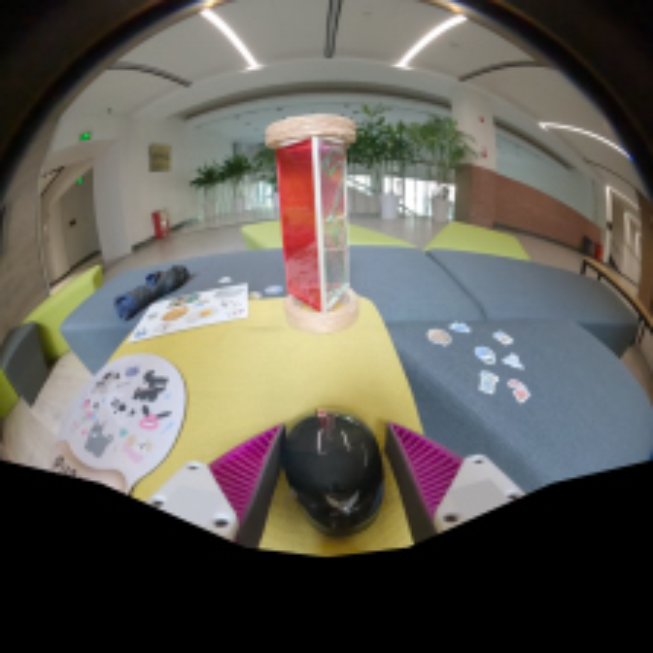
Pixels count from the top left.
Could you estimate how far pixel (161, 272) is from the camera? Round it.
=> Approx. 57 cm.
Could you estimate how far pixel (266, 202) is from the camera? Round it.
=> Approx. 557 cm.
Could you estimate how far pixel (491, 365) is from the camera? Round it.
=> Approx. 31 cm.
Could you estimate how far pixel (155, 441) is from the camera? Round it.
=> Approx. 17 cm.
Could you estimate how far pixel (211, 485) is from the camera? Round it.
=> Approx. 8 cm.
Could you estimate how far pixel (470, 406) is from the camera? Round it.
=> Approx. 26 cm.
